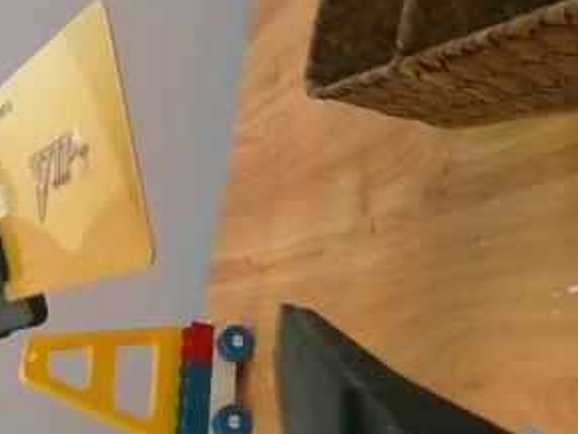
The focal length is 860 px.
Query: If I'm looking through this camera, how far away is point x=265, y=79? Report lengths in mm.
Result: ~795 mm.
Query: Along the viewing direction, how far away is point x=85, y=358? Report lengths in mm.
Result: ~666 mm.
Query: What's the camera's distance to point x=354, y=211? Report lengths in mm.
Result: ~561 mm.
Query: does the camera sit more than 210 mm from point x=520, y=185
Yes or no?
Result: Yes.
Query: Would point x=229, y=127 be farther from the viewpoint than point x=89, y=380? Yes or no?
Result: Yes.
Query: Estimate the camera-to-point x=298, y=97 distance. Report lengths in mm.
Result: ~705 mm.
